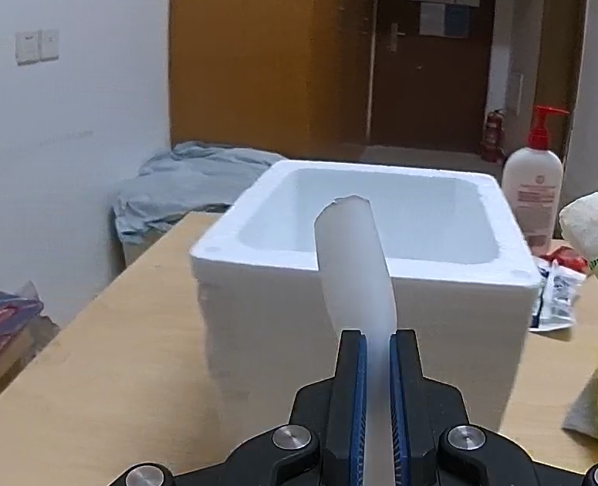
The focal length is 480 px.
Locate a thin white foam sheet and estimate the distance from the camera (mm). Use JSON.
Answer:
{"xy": [355, 271], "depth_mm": 134}

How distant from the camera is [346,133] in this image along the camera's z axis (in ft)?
9.381

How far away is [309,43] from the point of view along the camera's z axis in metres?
1.634

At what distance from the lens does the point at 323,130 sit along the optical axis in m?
2.091

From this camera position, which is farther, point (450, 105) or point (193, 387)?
point (450, 105)

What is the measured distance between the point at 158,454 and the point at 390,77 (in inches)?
162.29

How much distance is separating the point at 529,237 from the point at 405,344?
0.508 metres

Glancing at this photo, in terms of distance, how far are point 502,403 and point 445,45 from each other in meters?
4.128

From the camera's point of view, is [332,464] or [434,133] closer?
[332,464]

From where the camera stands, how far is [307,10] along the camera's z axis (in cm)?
158.4

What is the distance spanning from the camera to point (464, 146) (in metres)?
4.079

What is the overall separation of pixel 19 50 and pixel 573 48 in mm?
2767

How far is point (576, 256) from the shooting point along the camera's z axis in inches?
19.99

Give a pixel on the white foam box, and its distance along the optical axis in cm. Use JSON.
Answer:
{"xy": [295, 260], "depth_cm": 22.9}

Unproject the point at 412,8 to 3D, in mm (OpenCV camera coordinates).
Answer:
(934, -2041, 3695)

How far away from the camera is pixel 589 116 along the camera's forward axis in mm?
1910

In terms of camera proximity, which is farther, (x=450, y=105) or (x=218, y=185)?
(x=450, y=105)

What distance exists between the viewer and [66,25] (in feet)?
3.778

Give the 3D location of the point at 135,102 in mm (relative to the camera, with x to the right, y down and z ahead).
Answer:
(-605, -493, 1602)
